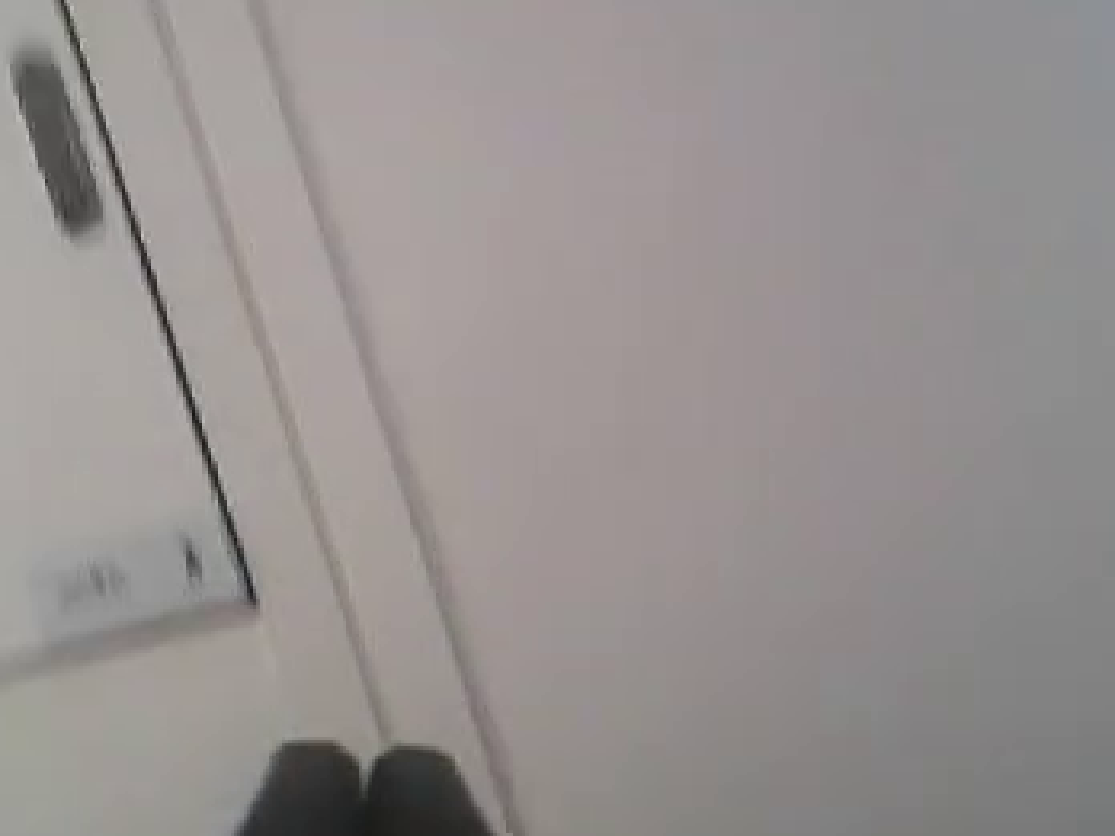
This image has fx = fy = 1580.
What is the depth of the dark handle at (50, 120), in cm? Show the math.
Physical size ~ 11.0 cm
Endpoints: (28, 50), (86, 233)
Size in pixels = sqrt((86 - 28)**2 + (233 - 50)**2) = 192 px
Distance = focal length * physical size / size in pixels = 1580 * 11.0 / 192 = 90.5 cm
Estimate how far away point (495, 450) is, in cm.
93.2
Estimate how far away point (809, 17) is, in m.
0.891
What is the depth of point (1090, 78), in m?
0.883
